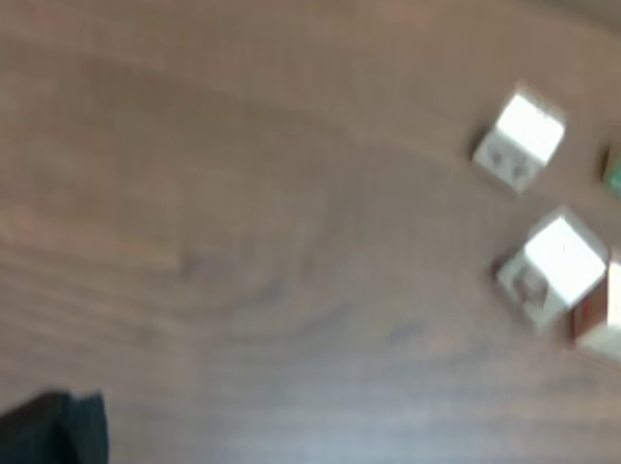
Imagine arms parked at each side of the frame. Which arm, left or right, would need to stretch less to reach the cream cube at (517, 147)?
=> right
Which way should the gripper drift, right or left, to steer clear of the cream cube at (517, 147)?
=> left
